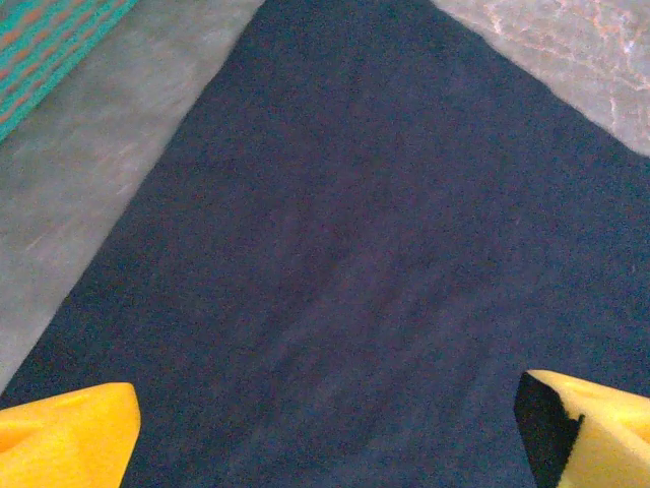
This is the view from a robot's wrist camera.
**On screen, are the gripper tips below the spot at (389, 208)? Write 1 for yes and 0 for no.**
1

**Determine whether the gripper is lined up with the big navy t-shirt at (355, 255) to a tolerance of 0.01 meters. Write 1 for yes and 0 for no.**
0

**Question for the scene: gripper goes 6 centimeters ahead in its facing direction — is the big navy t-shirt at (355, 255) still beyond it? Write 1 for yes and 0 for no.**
1

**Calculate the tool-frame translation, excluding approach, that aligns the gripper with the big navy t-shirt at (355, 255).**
0.016 meters right, 0.028 meters down

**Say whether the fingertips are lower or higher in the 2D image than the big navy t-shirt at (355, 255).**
lower

